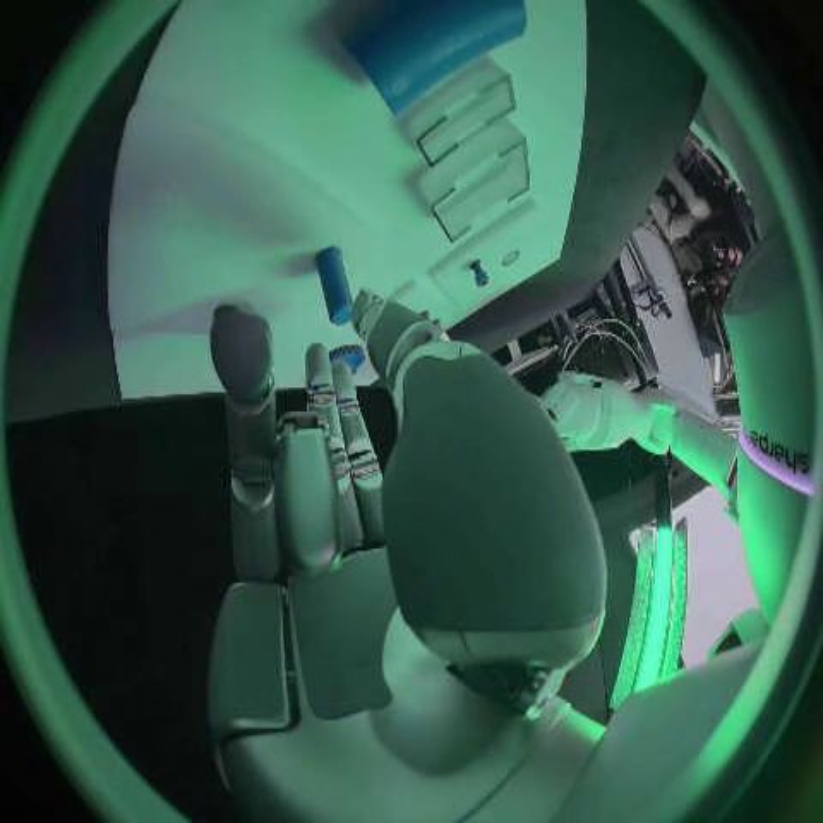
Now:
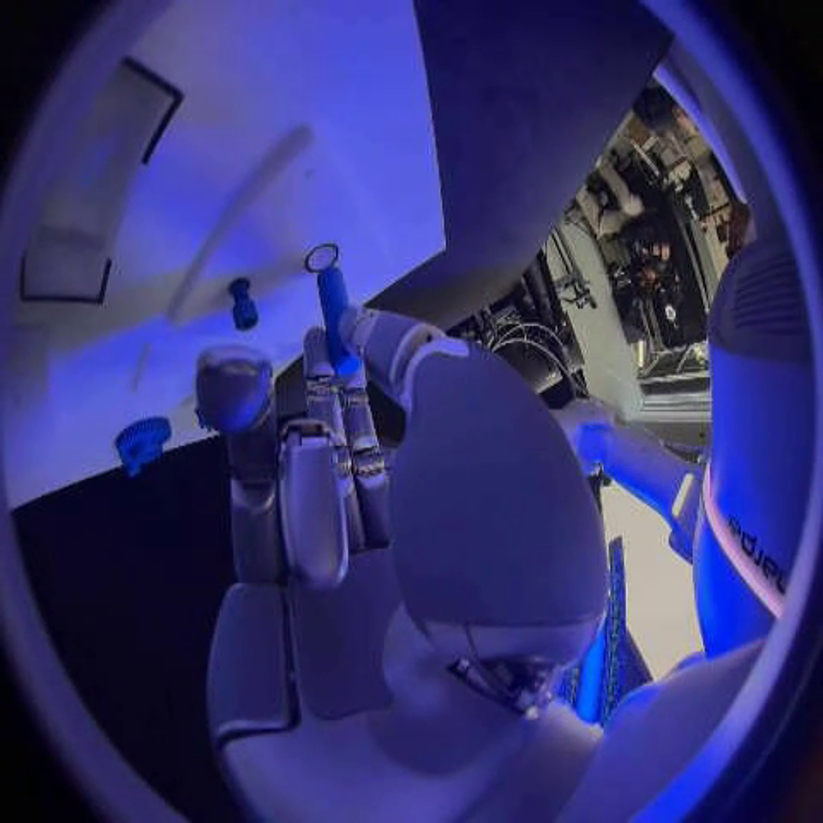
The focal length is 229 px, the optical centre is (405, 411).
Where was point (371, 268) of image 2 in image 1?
[522, 268]
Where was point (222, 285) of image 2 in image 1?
[470, 259]
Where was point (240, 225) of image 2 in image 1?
[494, 232]
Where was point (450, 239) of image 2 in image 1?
[563, 250]
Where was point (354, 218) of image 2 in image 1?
[529, 239]
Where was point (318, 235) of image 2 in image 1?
[514, 246]
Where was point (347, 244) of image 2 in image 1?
[521, 252]
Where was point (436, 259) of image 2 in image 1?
[552, 266]
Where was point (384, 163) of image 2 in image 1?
[550, 215]
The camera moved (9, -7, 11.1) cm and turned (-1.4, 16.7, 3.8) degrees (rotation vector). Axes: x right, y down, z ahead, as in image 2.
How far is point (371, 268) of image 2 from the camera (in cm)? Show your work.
Same point in image 1: (522, 268)
Lens distortion: too large to triangulate
Estimated depth ~ 16.8 cm
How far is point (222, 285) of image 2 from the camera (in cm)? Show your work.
Same point in image 1: (470, 259)
Lens distortion: too large to triangulate
Estimated depth ~ 8.8 cm
